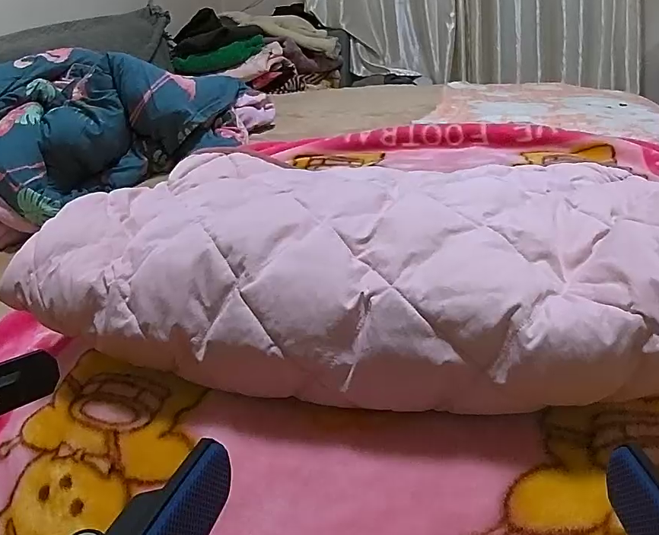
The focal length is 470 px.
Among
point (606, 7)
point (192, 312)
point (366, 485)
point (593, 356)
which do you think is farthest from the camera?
point (606, 7)

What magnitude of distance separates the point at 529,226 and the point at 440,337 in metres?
0.099

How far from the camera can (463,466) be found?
0.764 feet

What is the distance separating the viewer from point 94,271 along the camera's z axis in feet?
1.056

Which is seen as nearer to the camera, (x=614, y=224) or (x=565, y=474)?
(x=565, y=474)

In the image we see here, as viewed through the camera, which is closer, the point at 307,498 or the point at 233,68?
the point at 307,498

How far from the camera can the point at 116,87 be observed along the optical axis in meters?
0.955

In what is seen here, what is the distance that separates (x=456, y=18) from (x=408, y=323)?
2792mm

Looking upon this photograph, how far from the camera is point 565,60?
2.427m

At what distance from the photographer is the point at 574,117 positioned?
1.033m

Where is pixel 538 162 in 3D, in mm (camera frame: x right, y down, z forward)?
(336, -181, 703)

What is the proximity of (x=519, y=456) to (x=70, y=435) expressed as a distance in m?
0.323

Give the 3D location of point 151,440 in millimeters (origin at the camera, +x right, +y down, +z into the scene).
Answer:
(-129, 114, 293)

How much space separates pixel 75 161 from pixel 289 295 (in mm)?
917

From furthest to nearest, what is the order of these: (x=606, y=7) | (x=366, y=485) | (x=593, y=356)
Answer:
(x=606, y=7) > (x=366, y=485) > (x=593, y=356)

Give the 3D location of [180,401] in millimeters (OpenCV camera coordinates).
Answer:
(-113, 95, 324)

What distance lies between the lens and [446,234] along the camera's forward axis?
0.272 metres

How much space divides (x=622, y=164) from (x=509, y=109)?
1.910ft

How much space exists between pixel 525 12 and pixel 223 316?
113.19 inches

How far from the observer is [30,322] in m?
0.471

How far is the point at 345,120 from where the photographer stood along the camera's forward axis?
4.106 ft

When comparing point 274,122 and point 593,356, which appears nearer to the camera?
point 593,356

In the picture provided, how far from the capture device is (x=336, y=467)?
25.1 centimetres
